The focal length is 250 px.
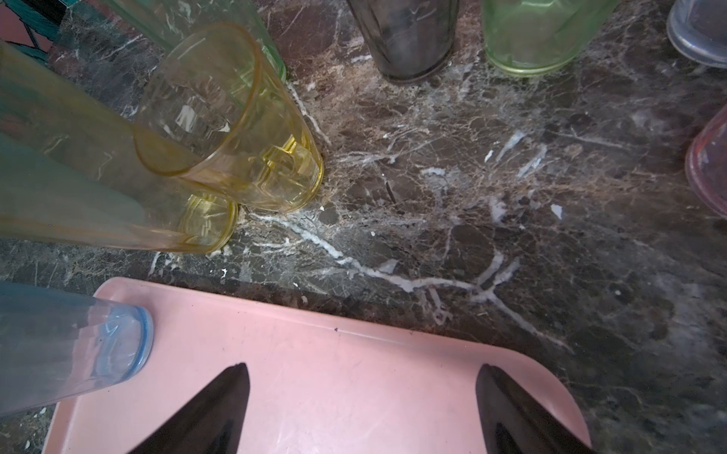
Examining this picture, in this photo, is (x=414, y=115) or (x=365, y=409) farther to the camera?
(x=414, y=115)

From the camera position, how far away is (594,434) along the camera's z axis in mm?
122

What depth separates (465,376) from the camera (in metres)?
0.14

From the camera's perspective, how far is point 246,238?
215 mm

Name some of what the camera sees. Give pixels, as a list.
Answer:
- short pink tumbler [709, 169]

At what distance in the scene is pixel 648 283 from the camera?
12.8cm

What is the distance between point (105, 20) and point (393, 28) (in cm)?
52.0

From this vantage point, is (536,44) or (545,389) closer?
(545,389)

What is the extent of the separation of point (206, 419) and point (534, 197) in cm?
18.2

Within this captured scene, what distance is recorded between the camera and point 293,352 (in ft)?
0.58

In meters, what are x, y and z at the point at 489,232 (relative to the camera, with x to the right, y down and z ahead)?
(0.078, -0.001, 0.156)

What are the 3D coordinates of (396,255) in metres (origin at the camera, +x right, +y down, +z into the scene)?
(0.024, 0.013, 0.172)

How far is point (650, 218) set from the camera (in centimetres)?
13.3

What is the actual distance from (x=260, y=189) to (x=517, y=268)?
0.16m

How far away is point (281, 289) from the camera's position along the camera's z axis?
0.636 feet

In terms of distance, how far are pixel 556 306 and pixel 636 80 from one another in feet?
0.44

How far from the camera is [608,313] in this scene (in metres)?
0.13

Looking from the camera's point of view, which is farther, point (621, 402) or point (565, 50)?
point (565, 50)
